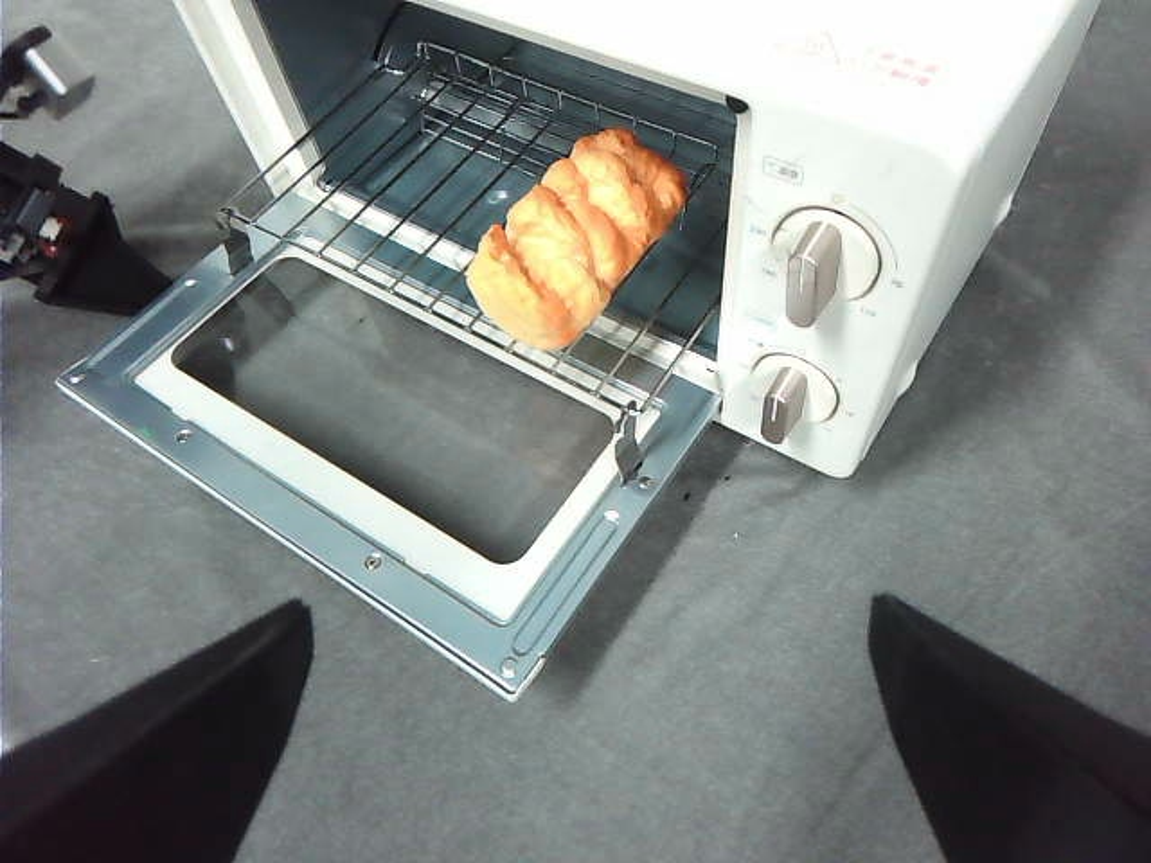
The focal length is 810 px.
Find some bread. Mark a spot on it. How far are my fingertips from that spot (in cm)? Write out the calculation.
Where the fingertips would meet: pixel (596, 623), depth: about 12.3 cm
Bread: pixel (545, 274), depth: about 32.6 cm
Ahead = object depth - fingertip depth = 32.6 - 12.3 = 20.3 cm
Right of the fingertips: about -1.9 cm
Down from the fingertips: about -9.2 cm
Total distance = sqrt(ahead^2 + right^2 + down^2) = sqrt(20.3^2 + (-1.9)^2 + (-9.2)^2) = 22.4 cm
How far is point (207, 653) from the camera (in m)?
0.102
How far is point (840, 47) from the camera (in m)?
0.245
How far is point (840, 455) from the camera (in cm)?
35.3
